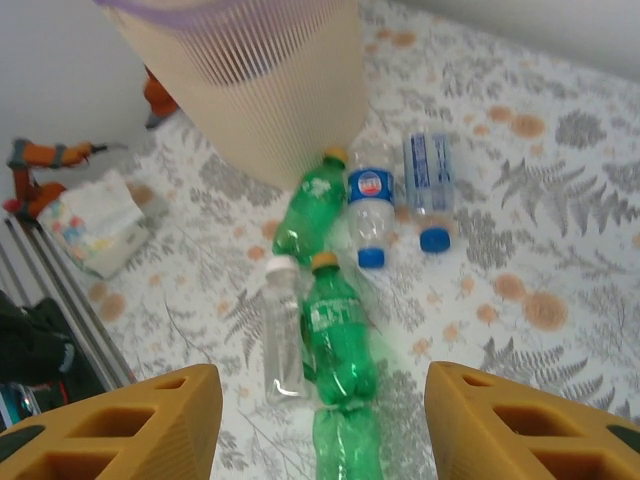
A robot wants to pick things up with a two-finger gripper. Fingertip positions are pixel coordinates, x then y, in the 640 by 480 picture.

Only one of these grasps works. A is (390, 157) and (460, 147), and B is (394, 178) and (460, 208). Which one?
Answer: A

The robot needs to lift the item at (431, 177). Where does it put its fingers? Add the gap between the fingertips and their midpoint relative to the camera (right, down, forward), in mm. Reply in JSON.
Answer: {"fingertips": [[399, 186], [457, 173]], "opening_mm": 71, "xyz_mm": [130, -71, 477]}

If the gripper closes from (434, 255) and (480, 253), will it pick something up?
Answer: No

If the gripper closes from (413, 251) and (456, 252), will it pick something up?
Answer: Yes

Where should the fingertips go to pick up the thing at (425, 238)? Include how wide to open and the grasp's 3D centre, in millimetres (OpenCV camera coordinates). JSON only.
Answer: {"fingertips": [[409, 248], [459, 248]], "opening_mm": 56, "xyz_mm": [131, 11, 455]}

